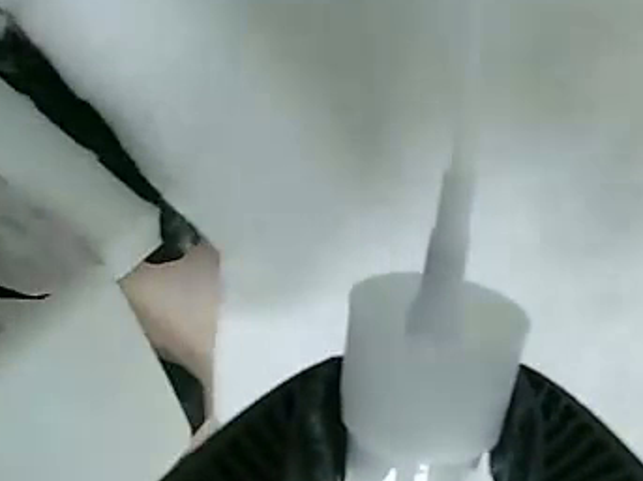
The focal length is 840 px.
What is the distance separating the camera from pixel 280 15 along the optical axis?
16.6 centimetres

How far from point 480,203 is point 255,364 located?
0.272 feet

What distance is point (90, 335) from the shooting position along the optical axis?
0.655 feet

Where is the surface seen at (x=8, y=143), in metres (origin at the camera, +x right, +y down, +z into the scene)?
(-0.067, -0.021, 0.197)

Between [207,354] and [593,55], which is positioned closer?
[593,55]

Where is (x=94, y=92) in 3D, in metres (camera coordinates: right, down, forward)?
(-0.049, -0.032, 0.196)

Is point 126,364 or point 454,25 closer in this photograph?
point 454,25

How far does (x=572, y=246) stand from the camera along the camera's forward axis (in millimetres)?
155

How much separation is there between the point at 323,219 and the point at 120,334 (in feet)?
0.198

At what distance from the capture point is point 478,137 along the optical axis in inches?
6.15

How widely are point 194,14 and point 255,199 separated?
40 mm

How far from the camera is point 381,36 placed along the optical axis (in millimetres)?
157

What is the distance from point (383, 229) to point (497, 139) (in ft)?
0.114

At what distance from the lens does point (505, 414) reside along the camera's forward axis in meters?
0.128

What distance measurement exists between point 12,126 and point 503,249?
0.366ft

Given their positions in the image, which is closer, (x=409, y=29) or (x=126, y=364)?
(x=409, y=29)

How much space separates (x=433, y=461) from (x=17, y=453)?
0.097 meters

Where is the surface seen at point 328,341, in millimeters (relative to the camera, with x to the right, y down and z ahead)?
(2, 24, 201)

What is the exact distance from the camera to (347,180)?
0.177 m

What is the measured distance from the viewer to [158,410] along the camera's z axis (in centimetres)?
22.2

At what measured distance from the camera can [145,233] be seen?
0.667 ft
